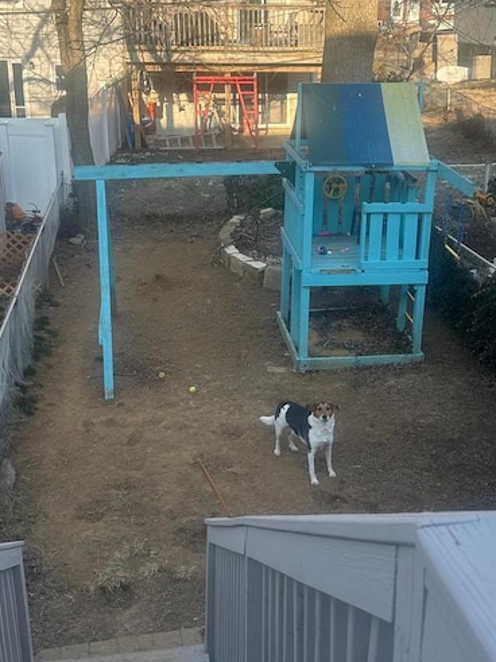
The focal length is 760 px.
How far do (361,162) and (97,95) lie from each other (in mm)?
10827

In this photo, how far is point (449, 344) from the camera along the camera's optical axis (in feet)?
31.1

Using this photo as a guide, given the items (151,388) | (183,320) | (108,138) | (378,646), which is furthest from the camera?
(108,138)

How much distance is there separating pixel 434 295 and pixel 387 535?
9588 millimetres

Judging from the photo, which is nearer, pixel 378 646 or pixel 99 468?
pixel 378 646

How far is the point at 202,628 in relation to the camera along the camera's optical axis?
5354 millimetres

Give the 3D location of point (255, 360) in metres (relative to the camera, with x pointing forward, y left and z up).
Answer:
(9.25, -0.09, -0.34)

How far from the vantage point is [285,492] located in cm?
675

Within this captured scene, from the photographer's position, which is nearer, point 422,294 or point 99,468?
point 99,468

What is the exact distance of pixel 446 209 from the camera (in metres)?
12.8

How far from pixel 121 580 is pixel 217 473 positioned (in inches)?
59.7

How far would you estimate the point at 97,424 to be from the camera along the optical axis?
311 inches

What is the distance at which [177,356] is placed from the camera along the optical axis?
30.6ft

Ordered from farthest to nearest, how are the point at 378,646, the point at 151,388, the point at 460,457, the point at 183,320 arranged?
the point at 183,320
the point at 151,388
the point at 460,457
the point at 378,646

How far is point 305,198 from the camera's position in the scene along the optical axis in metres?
8.41

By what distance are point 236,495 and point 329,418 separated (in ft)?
3.37

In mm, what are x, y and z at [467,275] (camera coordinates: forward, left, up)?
(9435, -2742, 693)

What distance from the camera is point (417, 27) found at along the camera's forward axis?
72.5ft

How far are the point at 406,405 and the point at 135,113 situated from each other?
50.5ft

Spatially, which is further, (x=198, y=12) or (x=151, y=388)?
(x=198, y=12)

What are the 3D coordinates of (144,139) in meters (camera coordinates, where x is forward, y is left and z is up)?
(20.84, 2.88, 5.33)

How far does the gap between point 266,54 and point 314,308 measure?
38.2ft

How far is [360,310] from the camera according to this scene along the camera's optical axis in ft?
34.4
